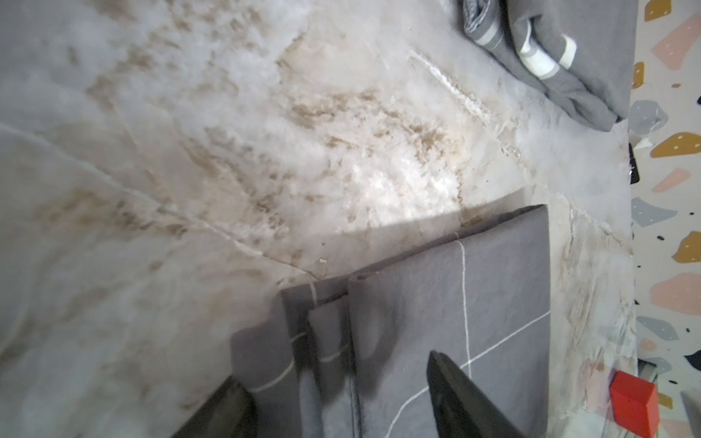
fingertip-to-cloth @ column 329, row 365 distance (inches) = 0.3
